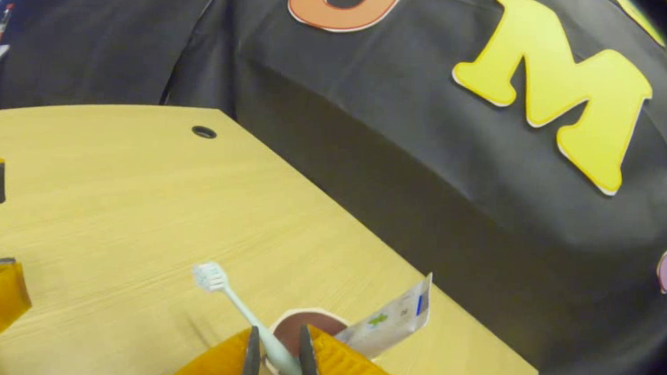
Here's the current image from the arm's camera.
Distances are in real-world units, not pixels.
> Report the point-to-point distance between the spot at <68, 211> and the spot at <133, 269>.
The spot at <68, 211> and the spot at <133, 269> are 121 mm apart.
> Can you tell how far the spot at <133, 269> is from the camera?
Measured from the camera, the spot at <133, 269> is 218 mm away.
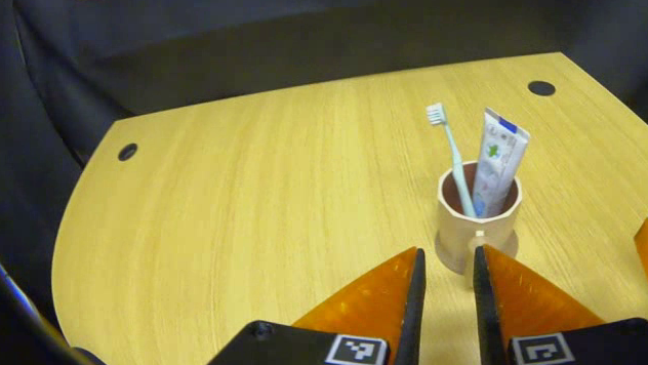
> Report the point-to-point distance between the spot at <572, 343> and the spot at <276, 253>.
The spot at <572, 343> and the spot at <276, 253> are 299 mm apart.
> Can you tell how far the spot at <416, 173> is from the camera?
Measured from the camera, the spot at <416, 173> is 366 mm away.
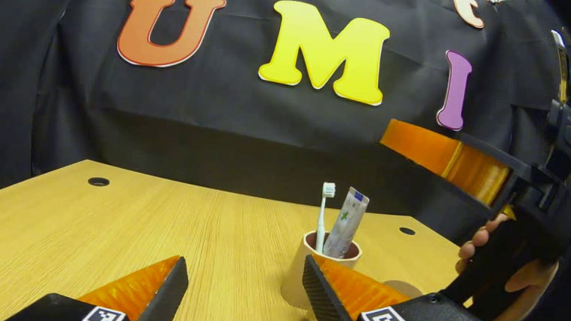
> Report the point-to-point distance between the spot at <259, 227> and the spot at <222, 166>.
The spot at <259, 227> and the spot at <222, 166> are 230 mm apart.
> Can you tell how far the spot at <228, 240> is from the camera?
Measured from the camera, the spot at <228, 240> is 364 mm away.
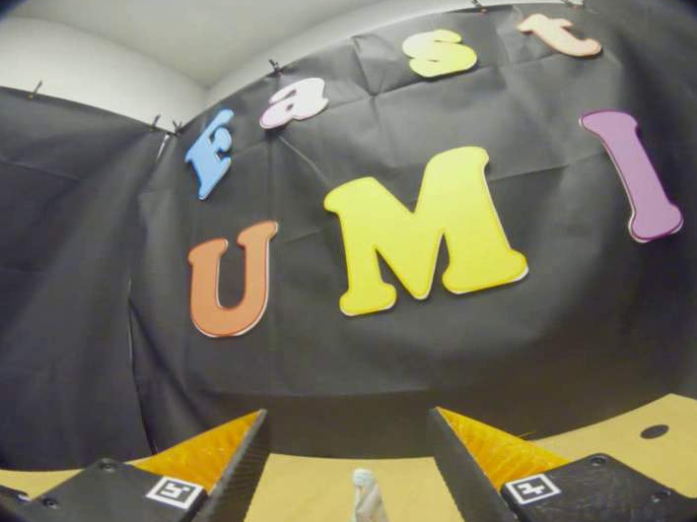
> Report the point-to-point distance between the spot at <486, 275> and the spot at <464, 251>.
The spot at <486, 275> and the spot at <464, 251> are 62 mm apart.
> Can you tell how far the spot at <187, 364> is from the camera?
Measured from the camera, the spot at <187, 364> is 768 mm away.
